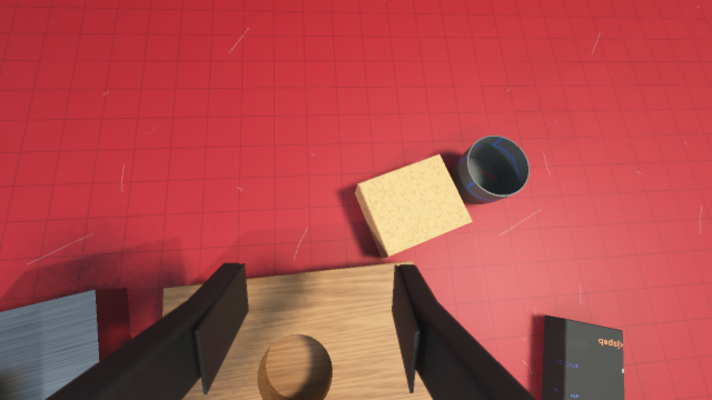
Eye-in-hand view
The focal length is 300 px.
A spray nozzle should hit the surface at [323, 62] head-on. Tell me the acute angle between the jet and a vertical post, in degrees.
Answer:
0°
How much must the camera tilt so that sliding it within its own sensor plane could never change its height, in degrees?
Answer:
15°
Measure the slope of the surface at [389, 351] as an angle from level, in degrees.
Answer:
0°
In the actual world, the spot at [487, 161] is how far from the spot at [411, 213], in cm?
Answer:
9.8 cm
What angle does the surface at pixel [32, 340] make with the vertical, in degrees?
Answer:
90°
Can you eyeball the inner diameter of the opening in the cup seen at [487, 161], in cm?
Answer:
4.7 cm
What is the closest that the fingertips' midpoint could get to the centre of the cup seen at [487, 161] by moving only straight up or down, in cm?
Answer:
15.6 cm
